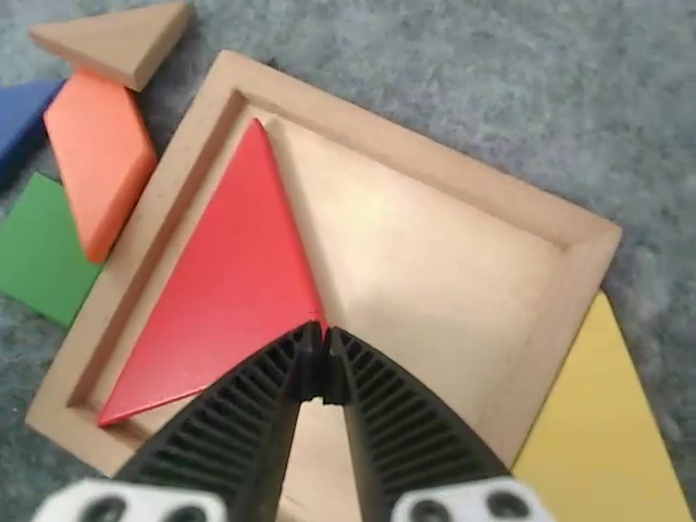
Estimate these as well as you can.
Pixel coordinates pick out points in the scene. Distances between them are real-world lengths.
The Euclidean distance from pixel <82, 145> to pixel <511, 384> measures fifteen centimetres.
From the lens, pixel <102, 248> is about sixteen centimetres away.
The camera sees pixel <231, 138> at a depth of seventeen centimetres.
